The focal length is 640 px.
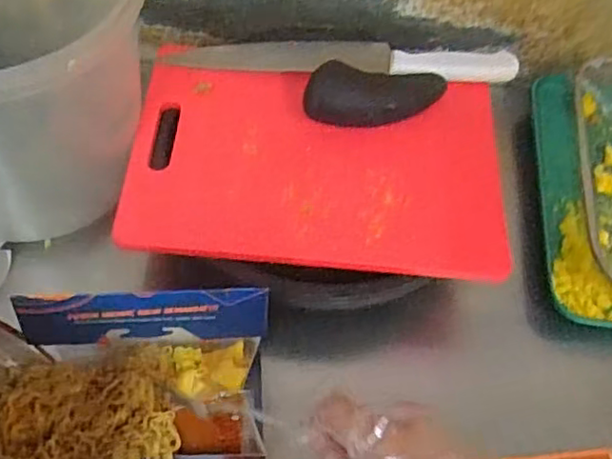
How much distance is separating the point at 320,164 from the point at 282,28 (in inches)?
7.58

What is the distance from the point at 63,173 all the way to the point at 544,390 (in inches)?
20.42

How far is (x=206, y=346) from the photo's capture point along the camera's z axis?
539mm

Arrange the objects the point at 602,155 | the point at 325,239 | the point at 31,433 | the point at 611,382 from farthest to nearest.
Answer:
the point at 602,155, the point at 611,382, the point at 325,239, the point at 31,433

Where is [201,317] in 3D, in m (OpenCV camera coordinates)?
(-0.075, 0.063, 0.452)

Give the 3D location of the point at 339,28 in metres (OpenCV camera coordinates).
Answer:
(0.036, -0.218, 0.691)

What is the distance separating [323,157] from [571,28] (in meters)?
0.31

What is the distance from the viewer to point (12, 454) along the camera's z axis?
0.44 metres

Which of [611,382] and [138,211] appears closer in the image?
[138,211]

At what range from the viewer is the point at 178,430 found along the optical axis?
495 mm

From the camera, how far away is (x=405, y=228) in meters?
0.55

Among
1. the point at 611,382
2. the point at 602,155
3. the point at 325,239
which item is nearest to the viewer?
the point at 325,239

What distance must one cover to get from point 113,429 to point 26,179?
24.7 centimetres

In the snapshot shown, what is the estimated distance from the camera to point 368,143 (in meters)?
0.60

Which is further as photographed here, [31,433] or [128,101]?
[128,101]

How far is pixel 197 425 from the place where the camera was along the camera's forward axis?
501mm

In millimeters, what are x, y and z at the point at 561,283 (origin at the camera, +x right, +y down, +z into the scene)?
(239, 50, 607)

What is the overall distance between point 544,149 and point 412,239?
0.23m

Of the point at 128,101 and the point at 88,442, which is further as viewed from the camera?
the point at 128,101

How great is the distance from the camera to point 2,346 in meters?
0.45

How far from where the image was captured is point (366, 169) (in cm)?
58.8

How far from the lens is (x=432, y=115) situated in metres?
0.62

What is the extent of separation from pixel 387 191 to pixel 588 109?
0.883 ft
